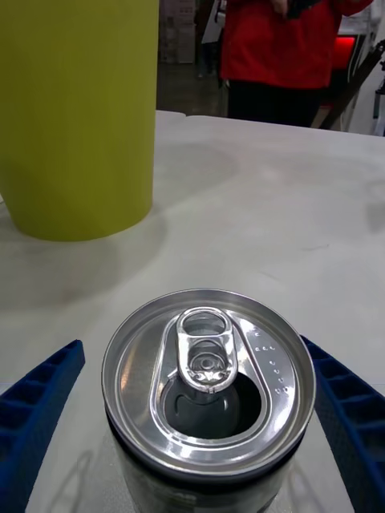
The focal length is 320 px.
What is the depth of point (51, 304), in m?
0.237
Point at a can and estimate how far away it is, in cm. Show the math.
Position in the image: (198, 399)
Endpoints: (104, 401), (314, 401)
Size in the image = 314 - 104 = 210 px
Real size ~ 4.8 cm
Depth = focal length * real size / size in the image = 320 * 4.8 / 210 = 7.3 cm
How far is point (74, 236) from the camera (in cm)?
30.3
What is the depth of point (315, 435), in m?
0.162
